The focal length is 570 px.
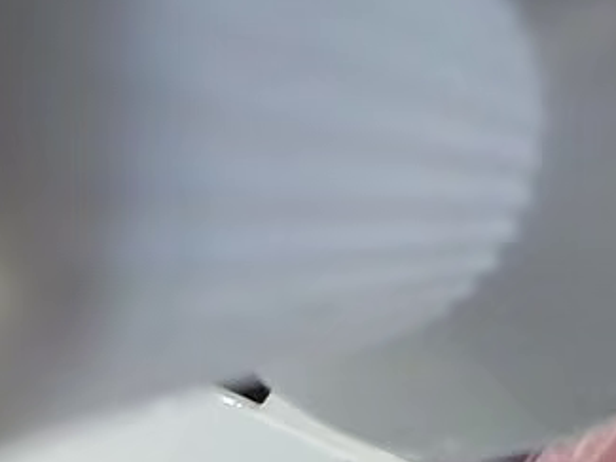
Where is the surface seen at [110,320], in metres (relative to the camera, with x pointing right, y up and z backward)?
(-0.016, -0.007, -0.051)

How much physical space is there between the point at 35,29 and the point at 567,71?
0.045 m

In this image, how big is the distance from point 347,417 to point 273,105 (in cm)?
5.9

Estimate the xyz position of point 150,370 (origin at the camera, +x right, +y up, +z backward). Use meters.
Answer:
(-0.018, -0.016, -0.072)

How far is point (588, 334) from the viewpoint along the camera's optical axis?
0.065 m

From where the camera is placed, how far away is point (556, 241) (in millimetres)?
60

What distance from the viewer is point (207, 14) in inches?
1.86

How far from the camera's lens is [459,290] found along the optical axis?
0.205 ft

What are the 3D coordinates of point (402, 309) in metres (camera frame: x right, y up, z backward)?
(0.010, -0.009, -0.061)

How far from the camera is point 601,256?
0.197 ft

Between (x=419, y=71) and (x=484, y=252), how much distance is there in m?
0.022

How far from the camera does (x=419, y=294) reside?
60 millimetres

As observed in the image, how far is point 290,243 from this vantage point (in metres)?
0.060

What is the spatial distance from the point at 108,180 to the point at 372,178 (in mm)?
22

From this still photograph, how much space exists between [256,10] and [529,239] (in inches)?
1.48

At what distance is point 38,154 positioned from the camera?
4.8 centimetres

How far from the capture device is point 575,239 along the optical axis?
60 millimetres
